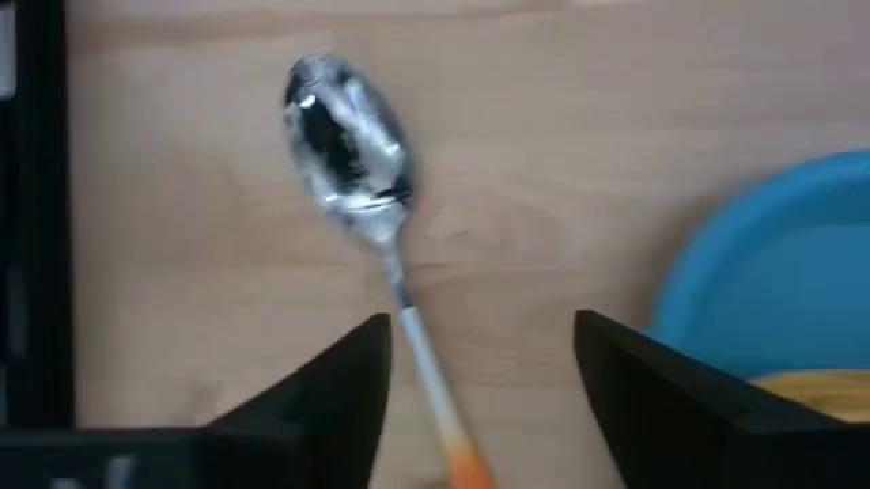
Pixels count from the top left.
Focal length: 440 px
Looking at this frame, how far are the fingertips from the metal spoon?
88 millimeters
